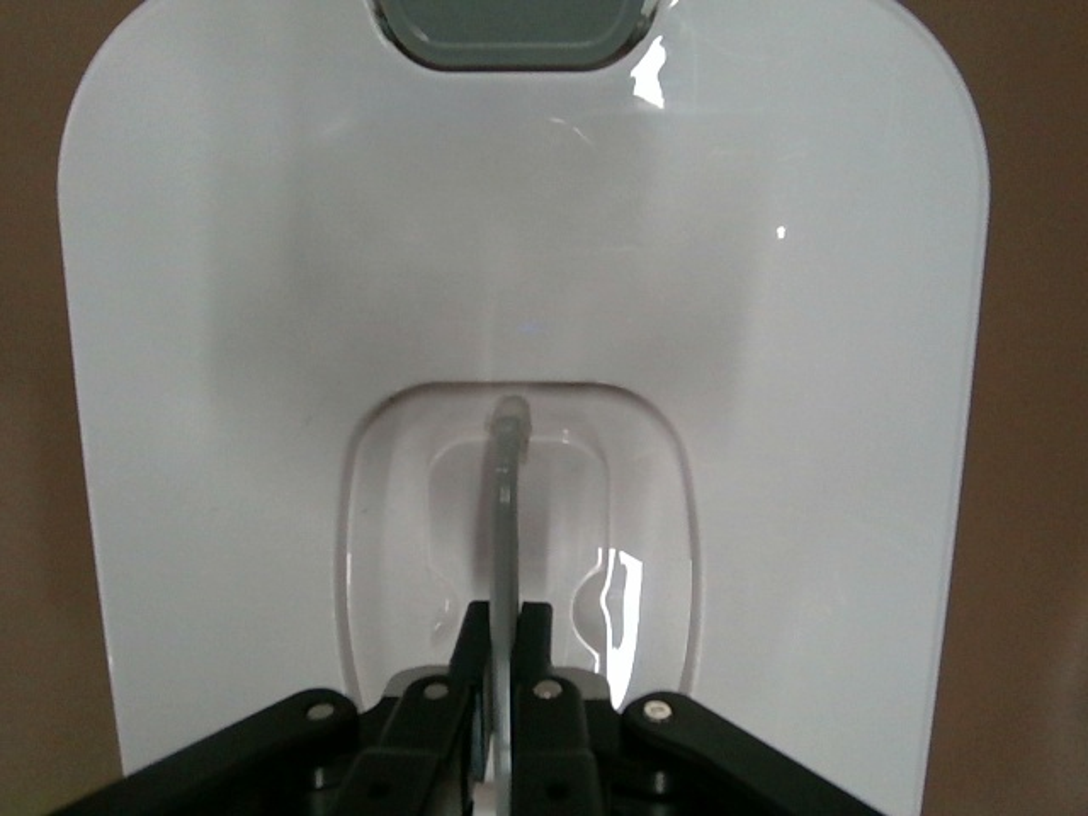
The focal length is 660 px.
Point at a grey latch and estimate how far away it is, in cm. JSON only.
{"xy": [502, 26], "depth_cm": 15.2}
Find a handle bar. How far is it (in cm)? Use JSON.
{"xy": [505, 510], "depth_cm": 16.5}
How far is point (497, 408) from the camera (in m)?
0.173
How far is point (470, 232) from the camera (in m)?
0.162
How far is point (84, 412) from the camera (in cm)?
16.8
